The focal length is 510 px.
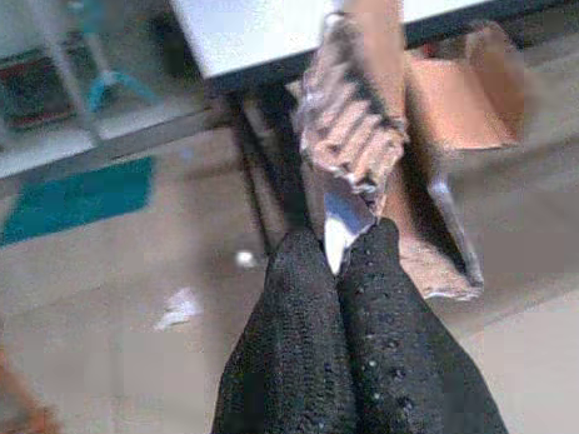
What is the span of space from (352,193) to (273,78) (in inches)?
13.66

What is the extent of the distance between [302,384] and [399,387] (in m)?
0.01

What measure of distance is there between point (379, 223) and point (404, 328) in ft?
0.10

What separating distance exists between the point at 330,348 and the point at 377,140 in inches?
1.94

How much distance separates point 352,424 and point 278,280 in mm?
24

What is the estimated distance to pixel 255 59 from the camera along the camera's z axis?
1.378ft

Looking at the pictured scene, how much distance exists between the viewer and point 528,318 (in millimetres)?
943

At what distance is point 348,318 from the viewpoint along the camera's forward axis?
0.07m

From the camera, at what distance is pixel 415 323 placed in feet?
0.22

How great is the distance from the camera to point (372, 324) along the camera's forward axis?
66 millimetres

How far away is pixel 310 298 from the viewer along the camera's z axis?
69 mm

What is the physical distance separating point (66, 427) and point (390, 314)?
106.7 cm

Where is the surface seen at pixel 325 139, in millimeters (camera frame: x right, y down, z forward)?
(7, -14, 95)

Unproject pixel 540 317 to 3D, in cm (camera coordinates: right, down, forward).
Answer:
(46.4, 18.5, 94.1)

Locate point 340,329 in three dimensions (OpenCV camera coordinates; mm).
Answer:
(7, 15, 67)

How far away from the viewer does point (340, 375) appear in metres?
0.06

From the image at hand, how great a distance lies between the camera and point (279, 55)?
1.374 ft

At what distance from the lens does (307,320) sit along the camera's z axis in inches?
2.60
